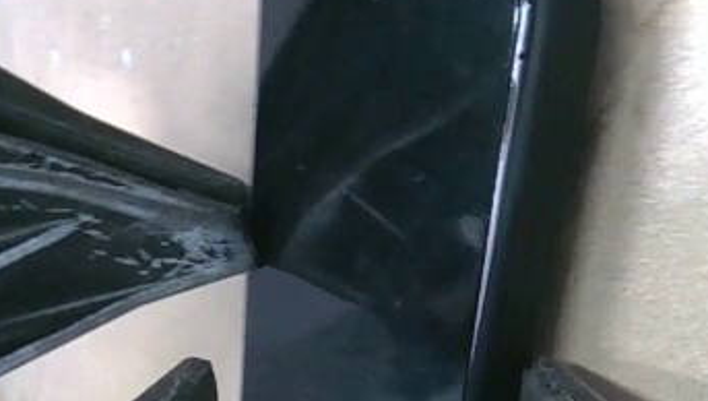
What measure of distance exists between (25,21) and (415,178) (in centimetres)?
28.1

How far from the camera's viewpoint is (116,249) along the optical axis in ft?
0.608

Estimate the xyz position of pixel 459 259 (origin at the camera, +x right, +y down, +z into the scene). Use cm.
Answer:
(1.6, 0.9, 13.7)

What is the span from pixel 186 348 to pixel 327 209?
13.2cm

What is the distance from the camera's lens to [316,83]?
0.527ft

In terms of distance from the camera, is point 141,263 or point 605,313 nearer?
point 605,313

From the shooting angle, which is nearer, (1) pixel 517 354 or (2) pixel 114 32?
(1) pixel 517 354

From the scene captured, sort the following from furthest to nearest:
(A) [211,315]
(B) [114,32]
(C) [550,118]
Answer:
(B) [114,32] > (A) [211,315] > (C) [550,118]

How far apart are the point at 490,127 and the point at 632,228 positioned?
1.13 inches

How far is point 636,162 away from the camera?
135mm

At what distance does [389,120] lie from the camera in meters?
0.147

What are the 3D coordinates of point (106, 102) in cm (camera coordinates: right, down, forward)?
(-8.4, -3.3, 31.0)

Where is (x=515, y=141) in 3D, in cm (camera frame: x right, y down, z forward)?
(2.3, -0.8, 12.6)

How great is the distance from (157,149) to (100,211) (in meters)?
0.020

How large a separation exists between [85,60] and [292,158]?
0.579 ft

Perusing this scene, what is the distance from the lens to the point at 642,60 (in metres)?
0.132

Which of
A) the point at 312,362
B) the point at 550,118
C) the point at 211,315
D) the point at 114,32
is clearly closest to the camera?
the point at 550,118

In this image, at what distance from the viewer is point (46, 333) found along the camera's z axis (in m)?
0.192

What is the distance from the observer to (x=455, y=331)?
14.0 centimetres

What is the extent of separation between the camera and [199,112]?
253 mm

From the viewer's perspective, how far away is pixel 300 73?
0.537 ft

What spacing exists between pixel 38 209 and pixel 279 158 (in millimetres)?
49
